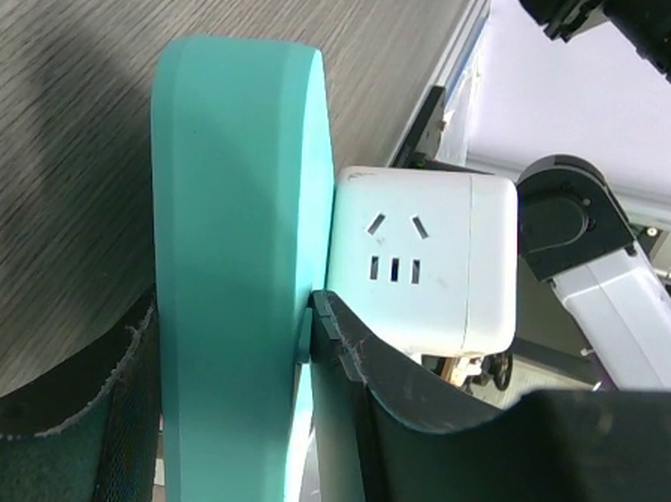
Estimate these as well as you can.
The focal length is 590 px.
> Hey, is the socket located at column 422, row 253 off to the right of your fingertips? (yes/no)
Yes
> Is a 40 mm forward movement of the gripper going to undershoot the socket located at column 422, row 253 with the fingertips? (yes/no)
No
